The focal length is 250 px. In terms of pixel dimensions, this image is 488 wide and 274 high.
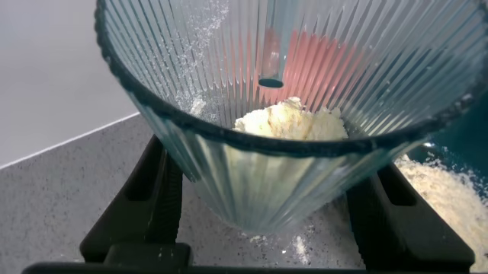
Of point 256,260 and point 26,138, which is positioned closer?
point 256,260

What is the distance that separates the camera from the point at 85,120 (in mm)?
366

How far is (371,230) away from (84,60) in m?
0.350

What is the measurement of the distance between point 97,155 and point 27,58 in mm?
146

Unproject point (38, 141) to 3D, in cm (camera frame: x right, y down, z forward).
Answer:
(-29.4, 0.7, 35.7)

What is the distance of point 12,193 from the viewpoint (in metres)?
0.334

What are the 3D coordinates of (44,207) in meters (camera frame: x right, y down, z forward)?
(-0.255, 0.093, 0.318)

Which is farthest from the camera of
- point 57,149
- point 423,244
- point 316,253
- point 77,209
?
point 57,149

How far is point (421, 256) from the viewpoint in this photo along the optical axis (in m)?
0.064

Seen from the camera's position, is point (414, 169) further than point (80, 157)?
No

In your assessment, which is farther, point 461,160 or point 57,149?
point 57,149

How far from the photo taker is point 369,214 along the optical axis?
8.6 cm

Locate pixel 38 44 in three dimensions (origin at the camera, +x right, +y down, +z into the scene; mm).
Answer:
(-225, -103, 274)

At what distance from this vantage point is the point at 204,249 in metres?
0.269

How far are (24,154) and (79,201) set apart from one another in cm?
13.2

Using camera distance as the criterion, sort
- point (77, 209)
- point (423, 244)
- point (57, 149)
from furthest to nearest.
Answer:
point (57, 149) → point (77, 209) → point (423, 244)

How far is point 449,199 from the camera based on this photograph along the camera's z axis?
258 millimetres

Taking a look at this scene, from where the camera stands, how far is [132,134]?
373 mm

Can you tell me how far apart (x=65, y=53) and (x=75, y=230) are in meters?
0.214

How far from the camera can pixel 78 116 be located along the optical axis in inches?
14.05

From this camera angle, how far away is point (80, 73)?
0.315m

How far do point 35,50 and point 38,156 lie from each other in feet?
0.564

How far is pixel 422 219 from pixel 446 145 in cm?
29.4
